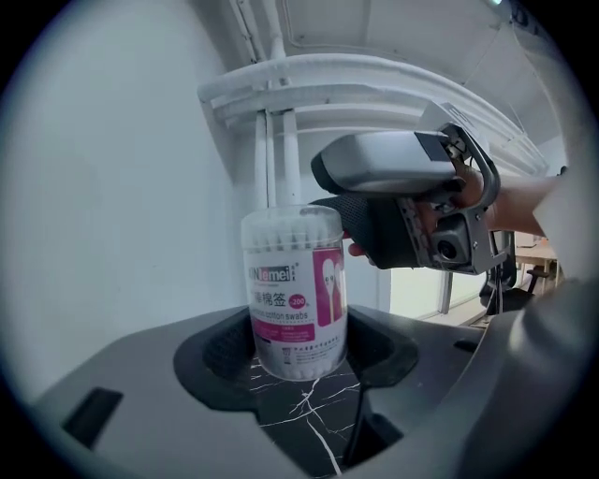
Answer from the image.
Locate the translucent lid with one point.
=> column 292, row 224
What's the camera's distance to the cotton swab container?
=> around 2.4 inches
